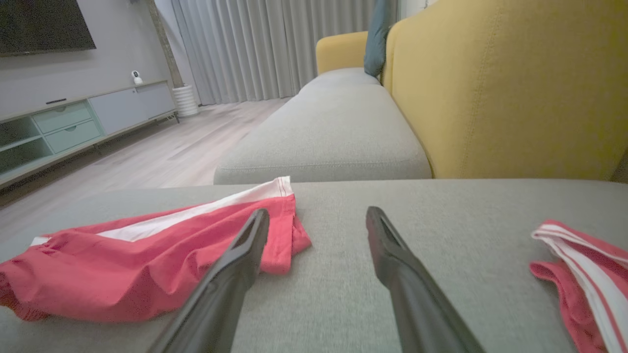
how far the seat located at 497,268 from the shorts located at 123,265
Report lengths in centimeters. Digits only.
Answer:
35.5
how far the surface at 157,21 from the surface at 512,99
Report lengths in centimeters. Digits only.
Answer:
383.4
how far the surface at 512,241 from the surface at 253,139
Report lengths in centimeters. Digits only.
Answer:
63.8
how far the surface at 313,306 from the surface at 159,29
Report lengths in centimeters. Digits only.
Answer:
388.3
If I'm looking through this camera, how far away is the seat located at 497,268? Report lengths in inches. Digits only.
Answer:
8.2
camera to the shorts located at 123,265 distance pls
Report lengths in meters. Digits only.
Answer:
0.238
